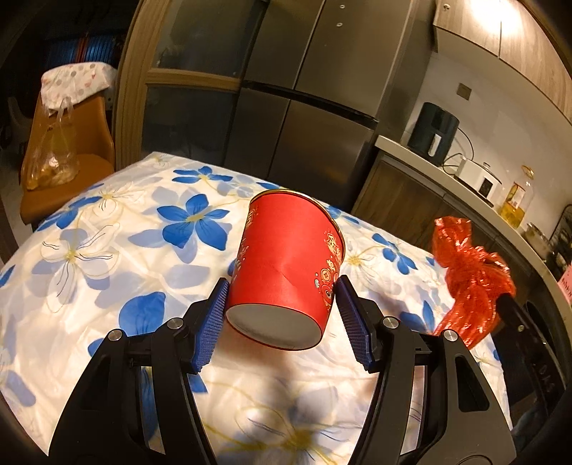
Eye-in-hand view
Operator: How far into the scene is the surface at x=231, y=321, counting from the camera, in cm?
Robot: Approx. 10.4cm.
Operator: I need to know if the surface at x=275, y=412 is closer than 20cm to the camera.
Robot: Yes.
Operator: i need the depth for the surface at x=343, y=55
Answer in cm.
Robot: Approx. 59.2cm.
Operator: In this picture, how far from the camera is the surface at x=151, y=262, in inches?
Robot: Approx. 6.8in.
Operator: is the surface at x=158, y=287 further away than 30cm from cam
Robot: No.
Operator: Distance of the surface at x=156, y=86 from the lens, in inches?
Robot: Approx. 26.4in.
